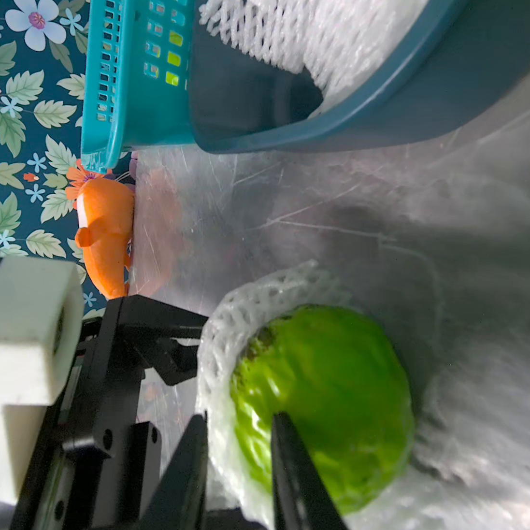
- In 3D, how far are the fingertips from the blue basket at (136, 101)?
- Approx. 6.2 in
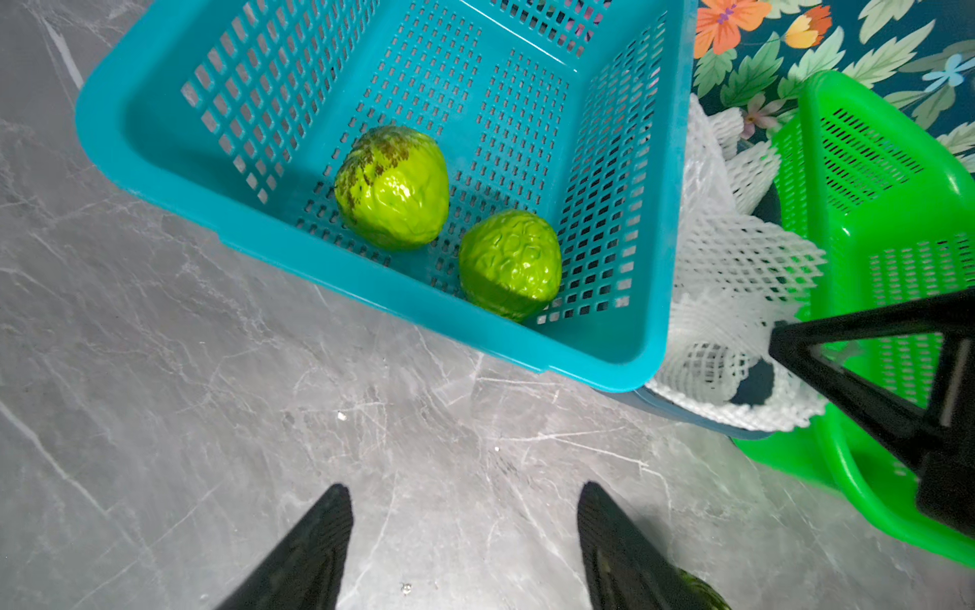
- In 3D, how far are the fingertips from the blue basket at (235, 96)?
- Approx. 9.0 in
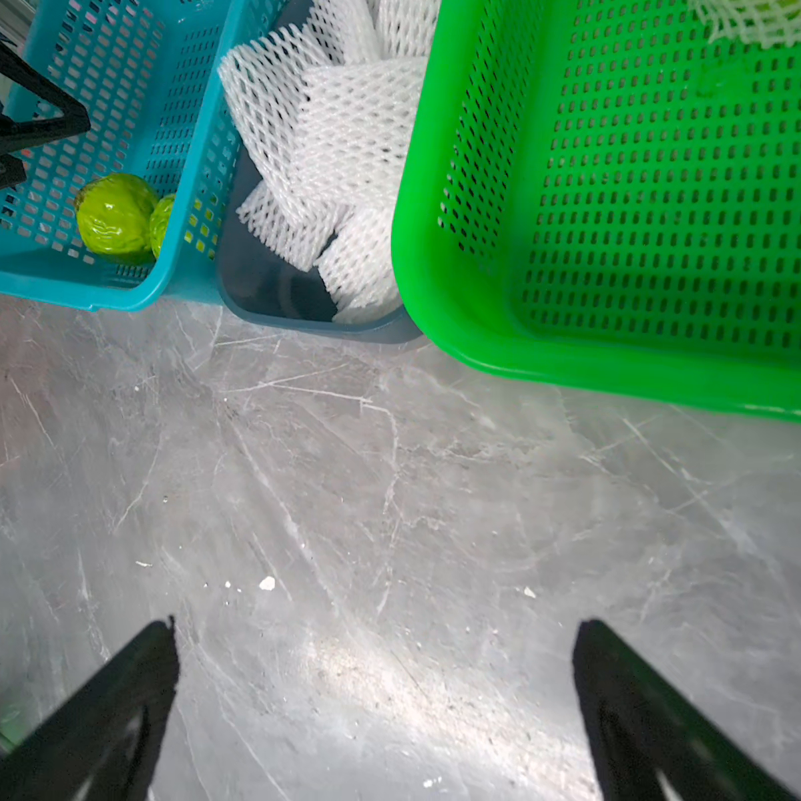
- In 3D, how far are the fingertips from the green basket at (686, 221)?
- Approx. 10.6 in
